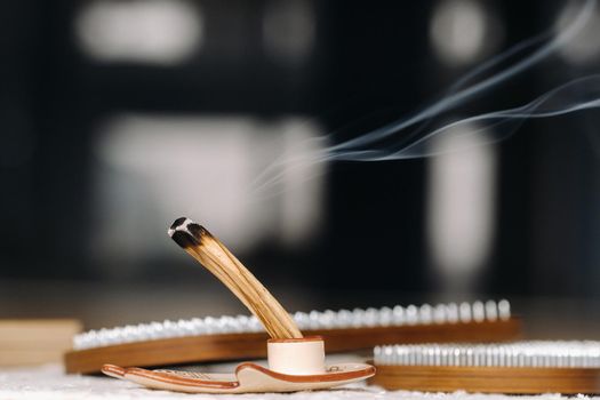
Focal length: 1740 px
<question>Estimate, in the real 3D scene, the distance from the palo santo stick at <234, 277> to the ceramic holder cup at <296, 356>. [metres] Digits only.</question>
<answer>0.037</answer>
<question>Measure the surface at <72, 80> to the surface at <552, 246>, straight line. [metres] Digits only.</question>
<answer>0.257</answer>
<question>Which object, the surface at <313, 181> or the palo santo stick, has more distance to the camera?</question>
<answer>surface at <313, 181></answer>
